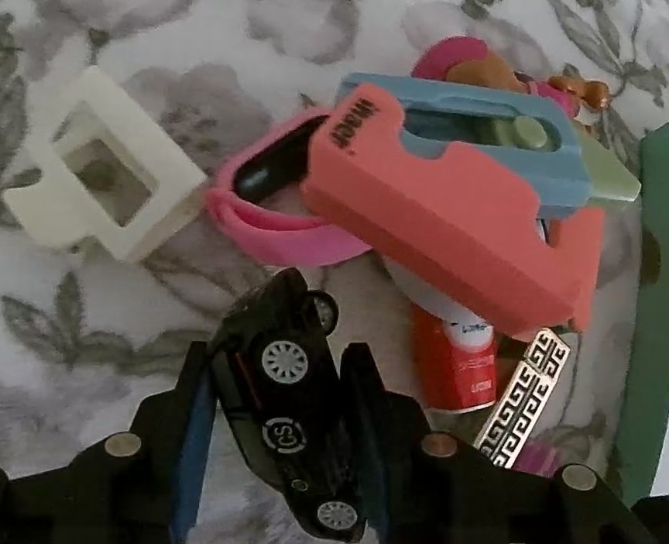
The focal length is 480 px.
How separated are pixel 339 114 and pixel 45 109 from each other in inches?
4.34

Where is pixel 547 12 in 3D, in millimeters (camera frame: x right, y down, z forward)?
(112, -126, 198)

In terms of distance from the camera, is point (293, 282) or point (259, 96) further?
point (259, 96)

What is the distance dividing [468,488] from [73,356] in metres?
0.119

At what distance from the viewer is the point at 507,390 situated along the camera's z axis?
0.148 m

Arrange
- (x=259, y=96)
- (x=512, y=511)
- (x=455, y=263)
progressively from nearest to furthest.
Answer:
(x=512, y=511), (x=455, y=263), (x=259, y=96)

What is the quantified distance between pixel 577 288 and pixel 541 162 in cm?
3.6

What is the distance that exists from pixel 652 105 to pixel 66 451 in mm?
311

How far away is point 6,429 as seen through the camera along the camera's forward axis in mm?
122

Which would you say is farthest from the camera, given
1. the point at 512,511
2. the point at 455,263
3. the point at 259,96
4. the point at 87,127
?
the point at 259,96

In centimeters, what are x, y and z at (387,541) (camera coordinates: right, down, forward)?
(1.0, 4.7, 7.3)

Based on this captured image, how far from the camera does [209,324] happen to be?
0.143m

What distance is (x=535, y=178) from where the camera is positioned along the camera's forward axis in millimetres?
111

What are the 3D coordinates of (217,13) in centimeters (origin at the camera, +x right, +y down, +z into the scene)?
(-4.2, -9.8, 15.8)

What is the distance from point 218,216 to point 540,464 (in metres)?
0.146

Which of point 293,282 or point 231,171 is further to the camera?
point 231,171

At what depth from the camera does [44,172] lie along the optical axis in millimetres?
117

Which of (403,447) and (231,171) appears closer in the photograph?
(403,447)

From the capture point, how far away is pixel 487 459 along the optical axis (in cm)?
8.0

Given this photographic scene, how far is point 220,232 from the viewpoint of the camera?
0.148 metres

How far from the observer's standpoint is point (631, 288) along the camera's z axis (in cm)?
18.7

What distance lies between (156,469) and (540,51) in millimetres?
222

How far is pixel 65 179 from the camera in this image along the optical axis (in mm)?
118
